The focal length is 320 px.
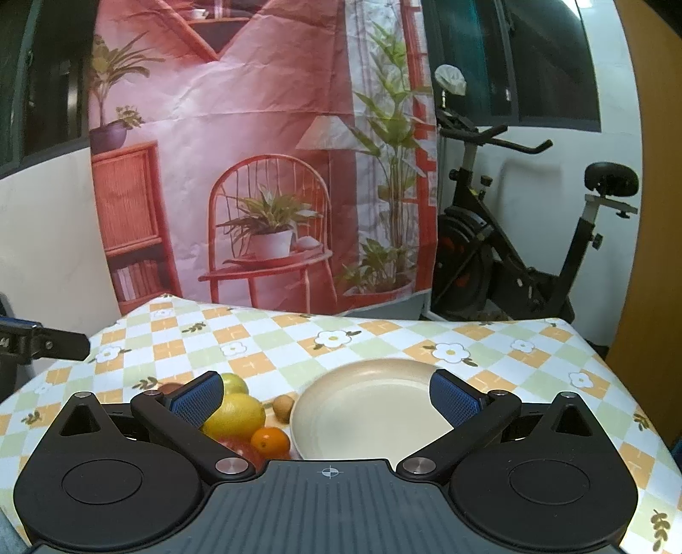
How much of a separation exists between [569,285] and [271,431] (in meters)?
1.09

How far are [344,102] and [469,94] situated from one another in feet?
3.41

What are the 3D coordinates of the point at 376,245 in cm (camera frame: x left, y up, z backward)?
(-19.0, 20.1, -119.6)

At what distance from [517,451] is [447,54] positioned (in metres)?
2.22

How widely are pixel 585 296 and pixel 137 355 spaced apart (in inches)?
60.51

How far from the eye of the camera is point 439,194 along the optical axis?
133.8 centimetres

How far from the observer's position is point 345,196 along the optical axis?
1073 mm

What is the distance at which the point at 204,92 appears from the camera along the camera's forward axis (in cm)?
74.3

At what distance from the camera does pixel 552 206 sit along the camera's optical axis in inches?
42.52

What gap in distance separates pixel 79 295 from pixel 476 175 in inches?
70.09

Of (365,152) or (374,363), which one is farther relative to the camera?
(365,152)

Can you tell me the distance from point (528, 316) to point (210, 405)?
4.112 ft

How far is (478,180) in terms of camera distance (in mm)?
1217

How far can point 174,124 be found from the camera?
2.430 feet

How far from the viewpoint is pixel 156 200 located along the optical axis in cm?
79.4

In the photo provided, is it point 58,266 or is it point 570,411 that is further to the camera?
point 58,266

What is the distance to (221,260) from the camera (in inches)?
37.48

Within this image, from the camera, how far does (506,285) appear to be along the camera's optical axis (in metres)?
1.14

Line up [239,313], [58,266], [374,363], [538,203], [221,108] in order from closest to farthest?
[374,363] < [239,313] < [221,108] < [58,266] < [538,203]

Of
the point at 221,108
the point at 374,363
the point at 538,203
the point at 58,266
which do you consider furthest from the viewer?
the point at 538,203

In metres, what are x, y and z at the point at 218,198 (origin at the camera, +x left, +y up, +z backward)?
(0.322, 0.296, -0.883)

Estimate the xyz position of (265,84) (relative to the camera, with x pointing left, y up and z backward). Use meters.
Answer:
(0.190, 0.663, -0.813)

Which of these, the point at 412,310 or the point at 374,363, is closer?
the point at 374,363
